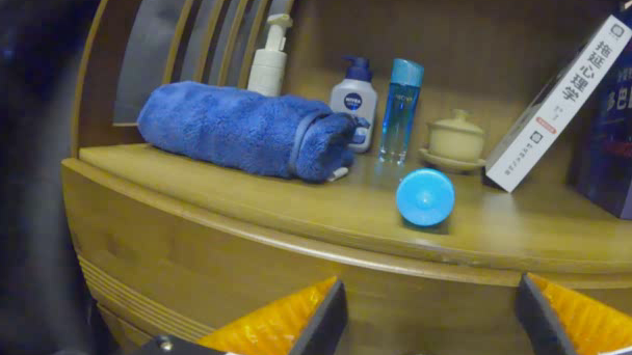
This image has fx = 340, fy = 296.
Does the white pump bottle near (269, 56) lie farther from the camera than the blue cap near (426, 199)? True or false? True
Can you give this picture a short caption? Toiletries, a towel and books on a wooden shelf
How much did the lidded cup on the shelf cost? I can't tell its price from a photo.
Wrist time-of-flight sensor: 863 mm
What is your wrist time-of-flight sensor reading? My wrist time-of-flight sensor reads 863 mm.
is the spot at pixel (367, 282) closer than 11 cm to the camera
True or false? False
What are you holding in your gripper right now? Nothing; the gripper is empty.
